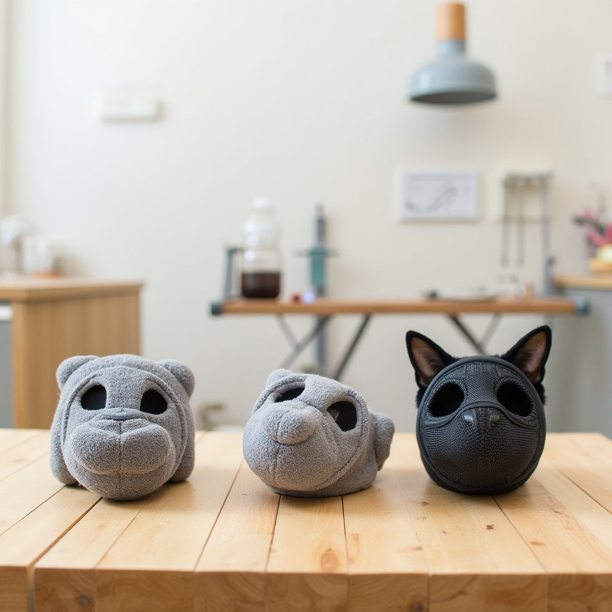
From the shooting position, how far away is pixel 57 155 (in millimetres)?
3055

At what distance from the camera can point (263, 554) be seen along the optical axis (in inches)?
26.0

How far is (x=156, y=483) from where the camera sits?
812mm

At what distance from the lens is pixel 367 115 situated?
297 centimetres

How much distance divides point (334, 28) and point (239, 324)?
1292mm

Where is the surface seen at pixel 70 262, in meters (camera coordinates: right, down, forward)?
(-1.01, -0.19, 3.06)

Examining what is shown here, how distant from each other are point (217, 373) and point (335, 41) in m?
1.47

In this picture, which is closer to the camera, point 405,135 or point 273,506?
point 273,506

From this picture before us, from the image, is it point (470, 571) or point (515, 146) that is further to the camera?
point (515, 146)

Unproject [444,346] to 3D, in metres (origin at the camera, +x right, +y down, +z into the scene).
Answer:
(0.58, 0.17, 3.00)

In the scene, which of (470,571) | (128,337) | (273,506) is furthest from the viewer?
(128,337)

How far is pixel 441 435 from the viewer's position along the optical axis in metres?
0.80

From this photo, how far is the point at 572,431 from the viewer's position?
8.89 ft

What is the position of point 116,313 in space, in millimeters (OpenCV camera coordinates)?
(-673, 27, 2539)

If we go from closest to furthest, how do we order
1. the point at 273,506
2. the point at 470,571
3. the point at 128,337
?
the point at 470,571 → the point at 273,506 → the point at 128,337

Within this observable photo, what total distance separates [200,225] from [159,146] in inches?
14.7

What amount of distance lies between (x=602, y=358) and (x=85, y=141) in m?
2.23

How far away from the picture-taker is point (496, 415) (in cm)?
76

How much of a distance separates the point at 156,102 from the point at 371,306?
1.39 m

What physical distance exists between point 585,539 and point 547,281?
232 centimetres

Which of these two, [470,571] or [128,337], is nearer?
[470,571]

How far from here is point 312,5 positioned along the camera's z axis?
296cm

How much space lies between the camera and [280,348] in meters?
3.04
